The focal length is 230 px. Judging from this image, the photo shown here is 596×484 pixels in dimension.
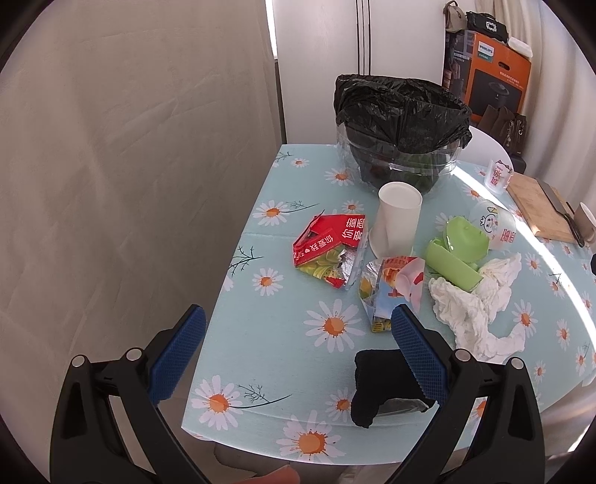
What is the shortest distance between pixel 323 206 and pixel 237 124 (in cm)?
55.3

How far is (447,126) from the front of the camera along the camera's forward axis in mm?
229

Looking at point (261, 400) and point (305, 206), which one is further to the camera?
point (305, 206)

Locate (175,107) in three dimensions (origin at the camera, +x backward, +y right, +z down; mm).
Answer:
(-399, -276, -304)

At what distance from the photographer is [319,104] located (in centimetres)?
122.2

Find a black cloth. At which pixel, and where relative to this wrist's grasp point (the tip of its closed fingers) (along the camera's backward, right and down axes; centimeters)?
(380, 384), offset (-2.3, 6.8, 8.2)

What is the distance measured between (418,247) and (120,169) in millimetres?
498

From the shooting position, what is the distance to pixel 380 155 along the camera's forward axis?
1.000 ft

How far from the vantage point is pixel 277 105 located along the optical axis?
3.946 ft

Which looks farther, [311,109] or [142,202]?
[311,109]

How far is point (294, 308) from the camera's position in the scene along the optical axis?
10.37 inches

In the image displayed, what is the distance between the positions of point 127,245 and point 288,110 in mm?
1291

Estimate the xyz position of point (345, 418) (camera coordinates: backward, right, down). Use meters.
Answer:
(-0.175, 0.047, 0.175)

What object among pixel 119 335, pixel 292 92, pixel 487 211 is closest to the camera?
pixel 119 335

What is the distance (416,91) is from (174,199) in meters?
0.585

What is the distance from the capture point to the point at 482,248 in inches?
9.63

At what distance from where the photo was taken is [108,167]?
26.3cm

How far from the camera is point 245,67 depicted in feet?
2.237
